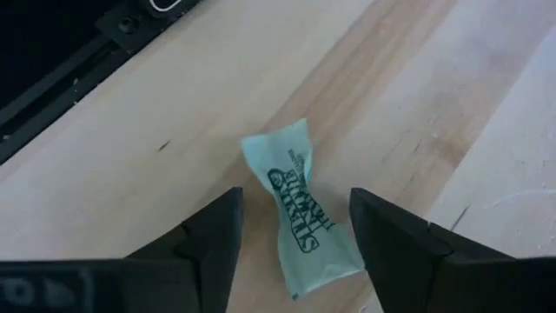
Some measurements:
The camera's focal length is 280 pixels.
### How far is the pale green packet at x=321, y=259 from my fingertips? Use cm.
2.2 cm

